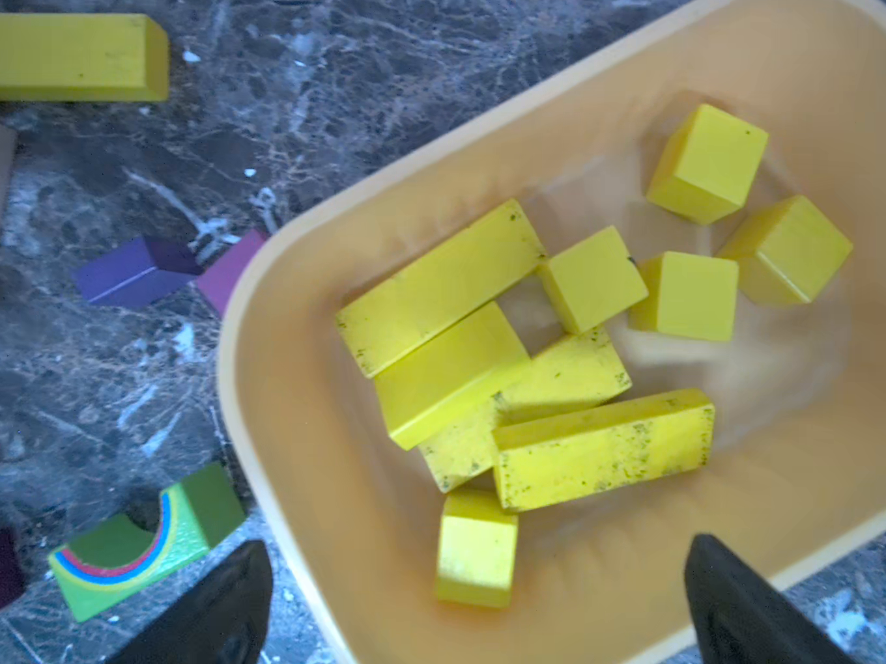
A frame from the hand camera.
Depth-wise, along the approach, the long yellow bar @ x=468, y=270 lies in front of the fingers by 11 cm.
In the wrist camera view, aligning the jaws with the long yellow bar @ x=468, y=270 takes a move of 0 cm to the left and 2 cm up.
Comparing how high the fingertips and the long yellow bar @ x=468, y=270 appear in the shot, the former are lower.
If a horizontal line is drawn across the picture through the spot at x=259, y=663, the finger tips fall above it.
